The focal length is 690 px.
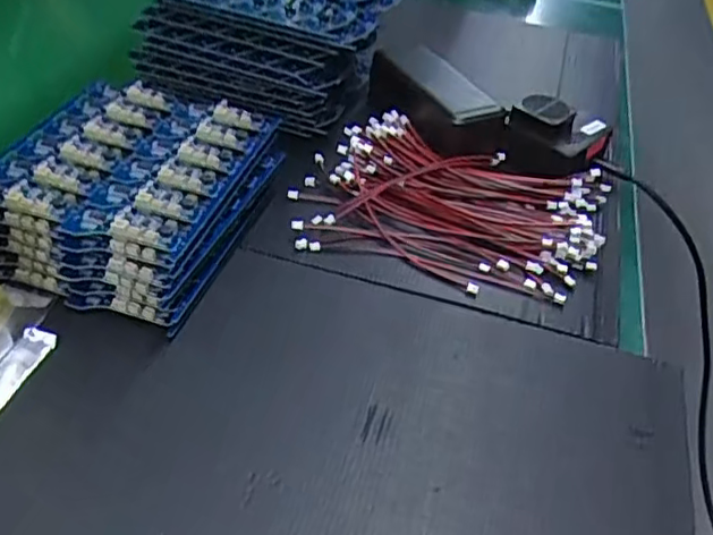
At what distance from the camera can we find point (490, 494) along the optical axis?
339 mm

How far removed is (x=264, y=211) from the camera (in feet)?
1.54

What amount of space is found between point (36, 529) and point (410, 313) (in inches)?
9.10

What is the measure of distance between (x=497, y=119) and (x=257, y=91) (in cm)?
18.3

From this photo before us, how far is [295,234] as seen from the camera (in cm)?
46.3

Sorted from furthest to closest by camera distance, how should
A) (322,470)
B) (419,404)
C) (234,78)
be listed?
(234,78), (419,404), (322,470)

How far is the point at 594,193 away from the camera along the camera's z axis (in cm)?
51.2

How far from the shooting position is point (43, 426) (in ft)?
1.12

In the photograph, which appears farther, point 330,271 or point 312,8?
point 312,8

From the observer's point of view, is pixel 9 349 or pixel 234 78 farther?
pixel 234 78

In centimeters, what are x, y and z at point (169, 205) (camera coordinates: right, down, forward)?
(-10.6, -3.5, 38.8)

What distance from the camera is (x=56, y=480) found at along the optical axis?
32.0 centimetres

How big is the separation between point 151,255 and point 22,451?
11.5 cm

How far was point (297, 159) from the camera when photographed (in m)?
0.51

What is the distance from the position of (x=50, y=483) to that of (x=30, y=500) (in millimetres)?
11

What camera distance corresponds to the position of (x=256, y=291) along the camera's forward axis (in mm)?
425

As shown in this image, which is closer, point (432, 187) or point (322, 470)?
point (322, 470)

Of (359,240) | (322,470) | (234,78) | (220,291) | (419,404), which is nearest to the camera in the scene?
(322,470)

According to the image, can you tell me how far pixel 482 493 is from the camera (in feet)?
1.11

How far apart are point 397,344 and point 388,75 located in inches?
10.34

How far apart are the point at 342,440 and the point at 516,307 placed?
14.7 centimetres

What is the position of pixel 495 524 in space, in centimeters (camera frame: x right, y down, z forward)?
(6.6, 12.1, 32.6)

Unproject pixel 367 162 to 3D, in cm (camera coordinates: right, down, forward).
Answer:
(0.8, -7.8, 51.4)
